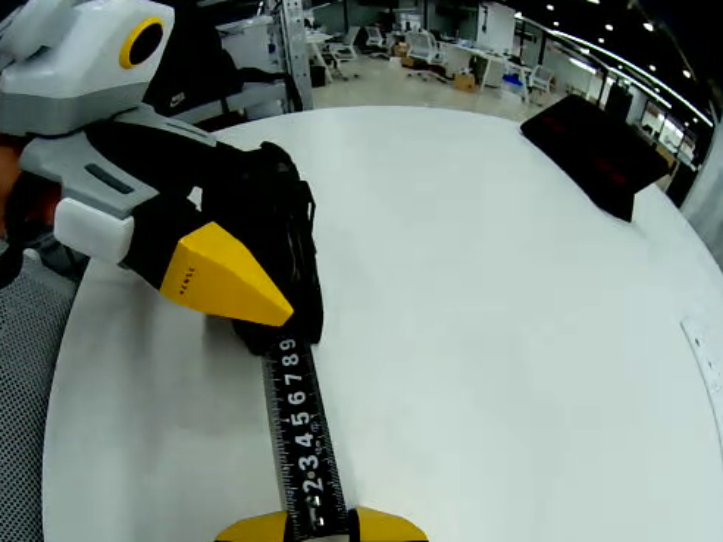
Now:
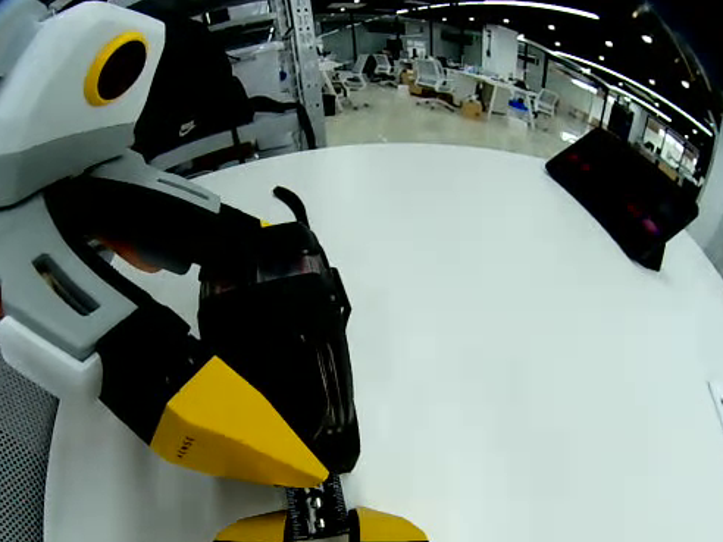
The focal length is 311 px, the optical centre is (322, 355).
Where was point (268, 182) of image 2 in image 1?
[256, 139]
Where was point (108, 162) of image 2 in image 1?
[127, 111]
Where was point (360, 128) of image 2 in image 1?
[350, 98]
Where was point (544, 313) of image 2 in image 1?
[505, 239]
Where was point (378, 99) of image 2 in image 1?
[369, 70]
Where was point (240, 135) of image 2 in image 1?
[229, 105]
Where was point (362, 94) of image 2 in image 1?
[352, 65]
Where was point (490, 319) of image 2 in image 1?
[452, 240]
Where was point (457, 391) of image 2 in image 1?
[422, 292]
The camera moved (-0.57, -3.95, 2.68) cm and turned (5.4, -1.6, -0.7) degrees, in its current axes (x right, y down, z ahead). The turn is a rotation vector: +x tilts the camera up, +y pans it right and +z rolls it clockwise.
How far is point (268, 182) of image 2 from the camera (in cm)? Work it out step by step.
Match in image 1: (256, 139)
Lens distortion: too large to triangulate
Estimated depth ~ 32.0 cm
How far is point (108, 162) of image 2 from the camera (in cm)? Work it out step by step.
Match in image 1: (127, 111)
Lens distortion: too large to triangulate
Estimated depth ~ 9.3 cm
